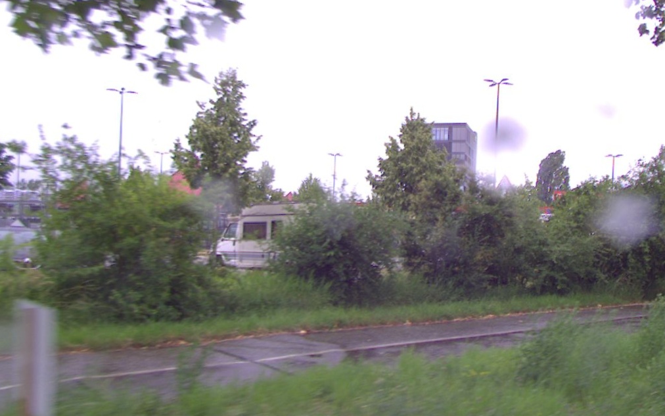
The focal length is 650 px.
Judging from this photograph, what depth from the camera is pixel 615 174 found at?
64.5ft

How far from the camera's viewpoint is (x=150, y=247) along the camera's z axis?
10.3 metres

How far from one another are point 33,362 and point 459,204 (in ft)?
31.7

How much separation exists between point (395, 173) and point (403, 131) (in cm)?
173

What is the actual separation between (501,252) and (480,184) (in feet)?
5.92

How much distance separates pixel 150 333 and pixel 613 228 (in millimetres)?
12753

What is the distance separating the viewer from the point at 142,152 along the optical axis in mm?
10948

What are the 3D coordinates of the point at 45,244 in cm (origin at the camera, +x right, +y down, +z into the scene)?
(-463, 59, 1114)

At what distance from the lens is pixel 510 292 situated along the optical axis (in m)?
15.6

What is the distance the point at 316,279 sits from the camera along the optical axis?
13.3 m

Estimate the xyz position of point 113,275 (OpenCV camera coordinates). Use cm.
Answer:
(-348, 106, 1081)

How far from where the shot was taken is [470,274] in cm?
1452

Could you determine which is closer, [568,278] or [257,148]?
[568,278]

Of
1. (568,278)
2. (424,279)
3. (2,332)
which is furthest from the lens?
(568,278)

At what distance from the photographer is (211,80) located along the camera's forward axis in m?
4.83

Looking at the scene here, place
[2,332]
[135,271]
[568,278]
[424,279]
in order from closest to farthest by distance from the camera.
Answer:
1. [2,332]
2. [135,271]
3. [424,279]
4. [568,278]

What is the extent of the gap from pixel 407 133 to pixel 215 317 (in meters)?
14.9

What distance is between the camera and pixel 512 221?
15090mm

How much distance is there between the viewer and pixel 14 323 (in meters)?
9.37

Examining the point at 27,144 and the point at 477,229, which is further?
the point at 477,229

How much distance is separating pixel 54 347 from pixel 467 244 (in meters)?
8.78

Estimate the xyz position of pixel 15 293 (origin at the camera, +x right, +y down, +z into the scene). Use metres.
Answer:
(-4.59, 1.21, 9.97)

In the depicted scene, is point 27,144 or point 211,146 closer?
point 27,144
